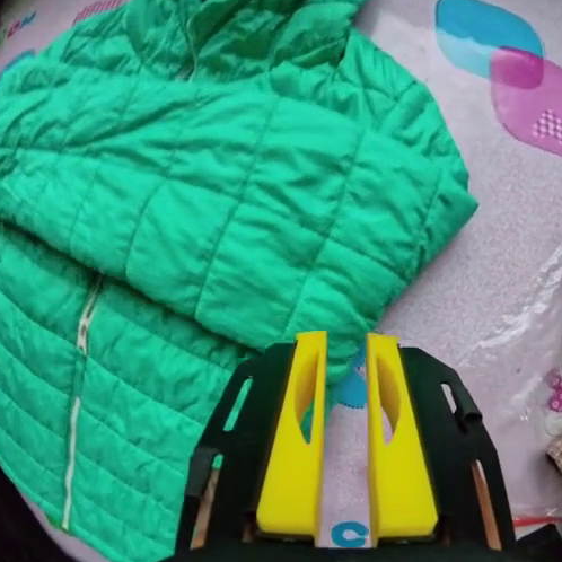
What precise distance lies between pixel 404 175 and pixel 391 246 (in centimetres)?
4.2

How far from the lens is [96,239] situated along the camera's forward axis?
0.193 metres

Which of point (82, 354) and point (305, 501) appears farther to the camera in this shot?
point (82, 354)

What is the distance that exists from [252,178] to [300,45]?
0.366ft

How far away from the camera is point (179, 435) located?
0.730 feet

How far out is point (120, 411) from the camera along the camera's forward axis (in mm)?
234

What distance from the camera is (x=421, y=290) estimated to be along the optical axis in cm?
21.5

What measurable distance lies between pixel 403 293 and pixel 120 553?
1.246 feet

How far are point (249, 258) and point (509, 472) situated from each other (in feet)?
0.910

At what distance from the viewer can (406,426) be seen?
0.229 ft

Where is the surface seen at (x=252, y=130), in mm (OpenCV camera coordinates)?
(-19, -89, 180)

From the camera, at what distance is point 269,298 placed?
18.0cm

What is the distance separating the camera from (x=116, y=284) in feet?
0.779

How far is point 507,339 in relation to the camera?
0.199 meters

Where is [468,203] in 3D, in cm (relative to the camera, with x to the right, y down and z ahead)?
(11.5, -5.3, 17.4)

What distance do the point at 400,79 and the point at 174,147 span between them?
0.151 m

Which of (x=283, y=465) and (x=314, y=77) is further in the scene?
(x=314, y=77)

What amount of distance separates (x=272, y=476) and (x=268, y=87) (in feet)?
0.760

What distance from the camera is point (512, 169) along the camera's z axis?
0.657ft

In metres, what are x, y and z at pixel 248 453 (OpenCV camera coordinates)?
(-0.009, 0.040, 0.069)

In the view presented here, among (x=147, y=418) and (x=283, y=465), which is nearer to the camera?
(x=283, y=465)
